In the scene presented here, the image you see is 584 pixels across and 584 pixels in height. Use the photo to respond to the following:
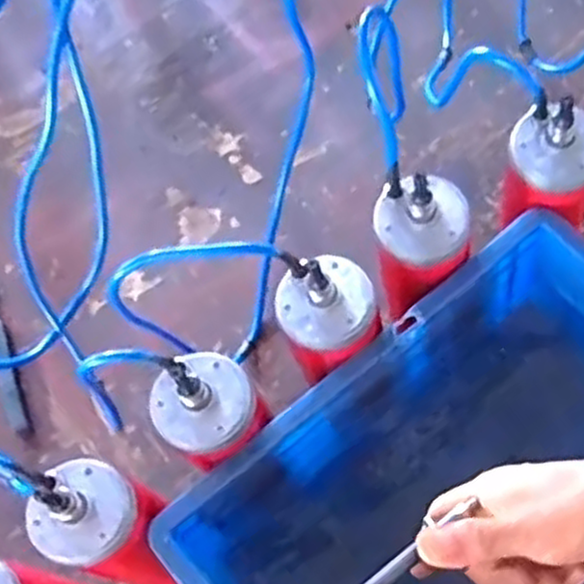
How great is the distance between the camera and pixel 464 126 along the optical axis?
2.744 feet

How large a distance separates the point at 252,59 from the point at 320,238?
0.237 metres

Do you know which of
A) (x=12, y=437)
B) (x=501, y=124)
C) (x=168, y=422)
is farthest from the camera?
(x=501, y=124)

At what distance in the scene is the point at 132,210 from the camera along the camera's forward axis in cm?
84.7

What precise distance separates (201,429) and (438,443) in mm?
196

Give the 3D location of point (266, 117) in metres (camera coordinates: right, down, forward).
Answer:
(-0.020, -0.178, 0.883)

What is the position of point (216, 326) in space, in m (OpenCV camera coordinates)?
(-0.070, 0.039, 0.769)

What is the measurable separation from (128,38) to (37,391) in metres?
0.424

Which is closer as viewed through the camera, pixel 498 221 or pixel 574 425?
pixel 574 425

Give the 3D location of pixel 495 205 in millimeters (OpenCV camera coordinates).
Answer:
(209, -84, 774)

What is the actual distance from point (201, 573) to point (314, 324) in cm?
19.9

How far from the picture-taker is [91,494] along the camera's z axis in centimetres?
53.0

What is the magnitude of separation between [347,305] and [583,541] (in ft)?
0.838

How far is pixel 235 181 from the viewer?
0.854m

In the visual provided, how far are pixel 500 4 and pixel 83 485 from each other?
2.324 ft

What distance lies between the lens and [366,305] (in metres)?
0.560

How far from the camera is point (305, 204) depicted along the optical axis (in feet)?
2.681

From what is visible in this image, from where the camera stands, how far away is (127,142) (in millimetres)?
862

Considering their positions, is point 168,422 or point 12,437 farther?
point 12,437

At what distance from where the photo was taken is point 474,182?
0.796 meters

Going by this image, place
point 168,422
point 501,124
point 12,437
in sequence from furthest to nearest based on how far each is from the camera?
point 501,124, point 12,437, point 168,422

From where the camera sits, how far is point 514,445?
23.00 inches
